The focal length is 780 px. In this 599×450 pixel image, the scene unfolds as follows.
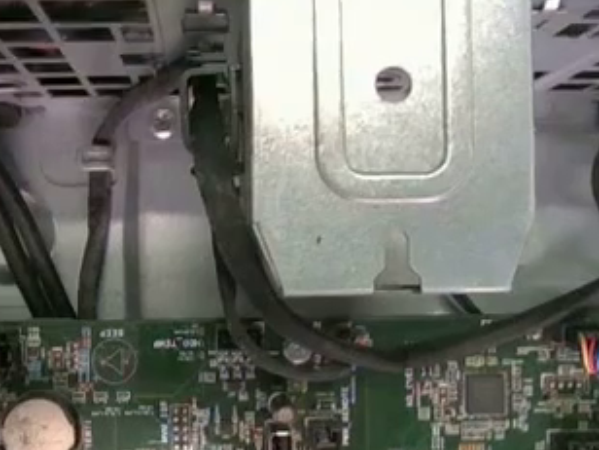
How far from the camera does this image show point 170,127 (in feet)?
0.731

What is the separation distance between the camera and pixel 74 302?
0.221 meters

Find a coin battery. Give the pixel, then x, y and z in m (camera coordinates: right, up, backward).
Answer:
(34, 427), at (-0.071, -0.054, -0.197)

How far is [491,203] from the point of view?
0.445ft

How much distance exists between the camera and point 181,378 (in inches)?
8.22

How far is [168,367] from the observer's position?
0.685 ft

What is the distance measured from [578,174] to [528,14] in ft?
0.364

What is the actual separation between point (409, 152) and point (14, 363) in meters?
0.128

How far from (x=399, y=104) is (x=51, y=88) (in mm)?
107

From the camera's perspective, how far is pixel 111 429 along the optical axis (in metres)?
0.206

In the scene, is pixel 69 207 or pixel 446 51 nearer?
pixel 446 51

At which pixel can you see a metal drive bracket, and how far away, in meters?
[393, 86], 0.137 meters

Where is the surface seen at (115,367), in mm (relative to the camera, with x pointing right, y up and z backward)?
(-51, -39, -207)

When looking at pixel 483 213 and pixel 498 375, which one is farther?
pixel 498 375

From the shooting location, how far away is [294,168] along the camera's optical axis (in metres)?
0.132

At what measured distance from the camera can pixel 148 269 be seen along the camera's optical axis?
223 mm

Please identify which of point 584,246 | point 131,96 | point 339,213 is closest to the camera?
point 339,213

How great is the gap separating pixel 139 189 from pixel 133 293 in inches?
1.19

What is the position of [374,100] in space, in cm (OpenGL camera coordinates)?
(1.2, 2.1, -13.5)
